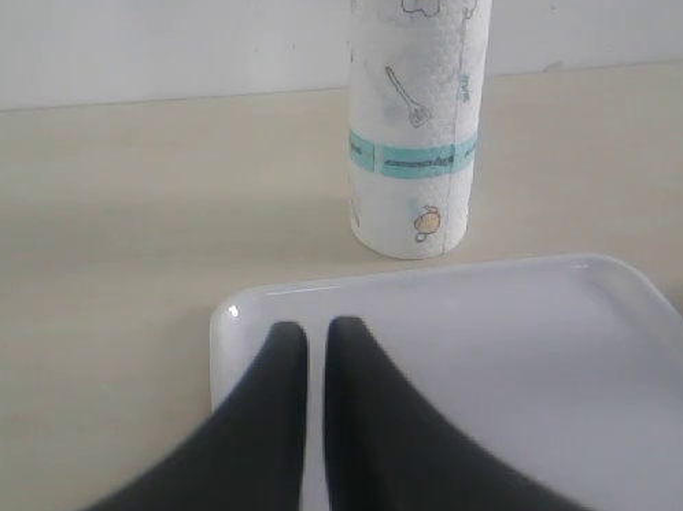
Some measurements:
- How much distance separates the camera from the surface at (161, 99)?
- 651 mm, roughly.
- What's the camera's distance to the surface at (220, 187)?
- 520 mm, roughly.
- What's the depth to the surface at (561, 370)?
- Estimated at 368 mm.
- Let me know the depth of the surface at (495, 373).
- Roughly 366 mm.
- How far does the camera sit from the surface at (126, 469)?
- It's 318 mm away.
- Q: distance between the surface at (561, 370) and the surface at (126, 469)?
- About 225 mm apart.
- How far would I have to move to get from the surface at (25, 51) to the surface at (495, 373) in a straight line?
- Looks like 505 mm.
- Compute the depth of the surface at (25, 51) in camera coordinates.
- About 603 mm.
